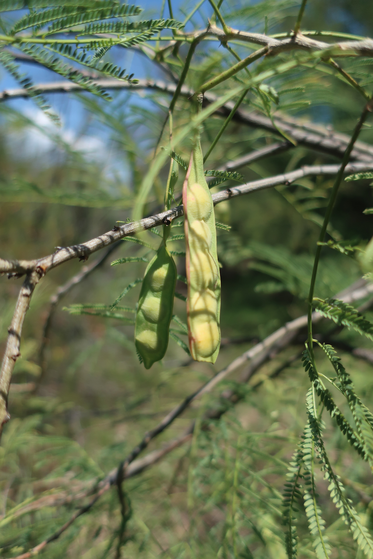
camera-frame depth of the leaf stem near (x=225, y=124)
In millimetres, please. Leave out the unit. 153
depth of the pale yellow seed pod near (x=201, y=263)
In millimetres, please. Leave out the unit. 151
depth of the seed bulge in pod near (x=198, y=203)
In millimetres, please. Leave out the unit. 155
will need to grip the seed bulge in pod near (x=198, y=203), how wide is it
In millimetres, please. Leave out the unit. 9
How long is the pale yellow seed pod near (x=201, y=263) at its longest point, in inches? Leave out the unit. 3.2
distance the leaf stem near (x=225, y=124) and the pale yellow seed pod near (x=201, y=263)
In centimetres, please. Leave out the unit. 5.2
